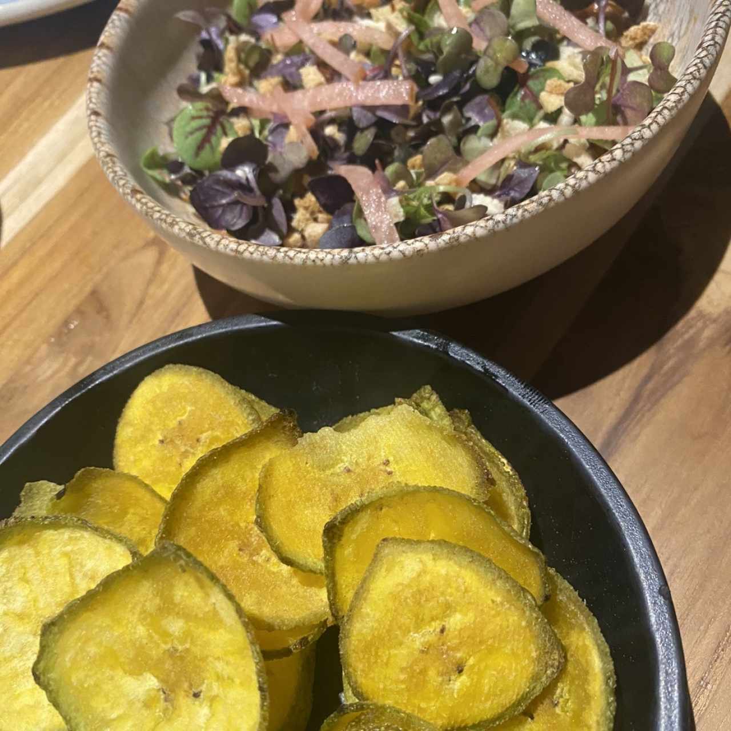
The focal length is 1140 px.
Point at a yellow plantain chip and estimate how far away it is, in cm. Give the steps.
Pixel: (241, 543)
Edges: (215, 451), (289, 650)
Size in pixels = sqrt((289 - 215)^2 + (650 - 451)^2) = 212 px
Actual size ≈ 4.4 cm
Distance = focal length * actual size / size in pixels = 1140 * 4.4 / 212 = 23.7 cm
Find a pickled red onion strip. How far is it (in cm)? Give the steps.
Pixel: (529, 138)
Edges: (457, 173), (633, 128)
Size in pixels = sqrt((633 - 457)^2 + (173 - 128)^2) = 182 px
Actual size ≈ 4.3 cm
Distance = focal length * actual size / size in pixels = 1140 * 4.3 / 182 = 26.9 cm
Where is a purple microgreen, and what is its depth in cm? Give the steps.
Pixel: (224, 200)
Edges: (191, 191), (264, 204)
Size in pixels = sqrt((264 - 191)^2 + (204 - 191)^2) = 74 px
Actual size ≈ 1.9 cm
Distance = focal length * actual size / size in pixels = 1140 * 1.9 / 74 = 29.3 cm
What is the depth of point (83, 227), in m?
0.329
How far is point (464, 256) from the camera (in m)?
0.242
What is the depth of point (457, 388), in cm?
25.4
